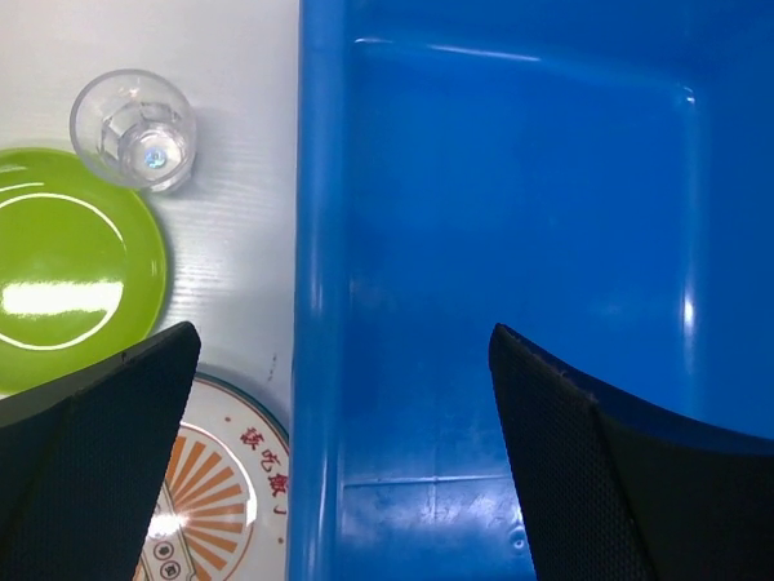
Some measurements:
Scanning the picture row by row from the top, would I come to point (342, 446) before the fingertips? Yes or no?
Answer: No.
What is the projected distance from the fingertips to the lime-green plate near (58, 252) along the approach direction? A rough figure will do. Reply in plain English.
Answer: The approach-axis offset between the TCP and the lime-green plate near (58, 252) is 5 inches.
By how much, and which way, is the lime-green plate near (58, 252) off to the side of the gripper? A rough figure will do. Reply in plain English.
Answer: The lateral shift required before the jaws line up with the lime-green plate near (58, 252) is 7 inches left.
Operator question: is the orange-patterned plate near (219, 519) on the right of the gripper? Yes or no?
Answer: no
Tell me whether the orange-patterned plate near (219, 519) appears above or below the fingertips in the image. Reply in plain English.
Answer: The orange-patterned plate near (219, 519) appears below the fingertips in the image.
